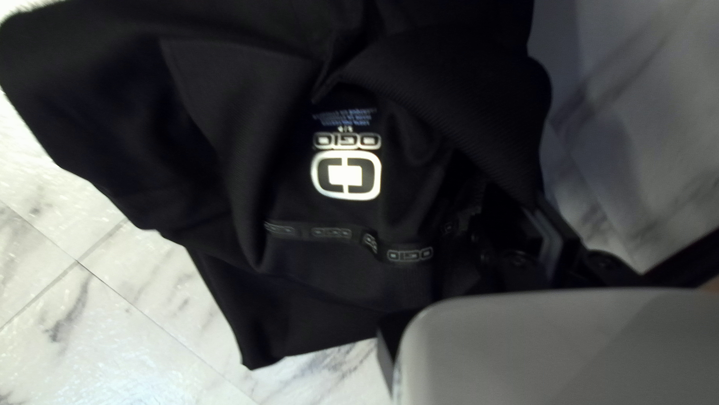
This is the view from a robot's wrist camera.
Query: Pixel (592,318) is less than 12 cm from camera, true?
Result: Yes
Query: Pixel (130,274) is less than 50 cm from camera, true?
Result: Yes
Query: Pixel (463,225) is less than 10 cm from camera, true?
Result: No
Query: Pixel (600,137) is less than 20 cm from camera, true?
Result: No
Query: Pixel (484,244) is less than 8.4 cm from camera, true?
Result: No
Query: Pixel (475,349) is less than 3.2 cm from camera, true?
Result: No
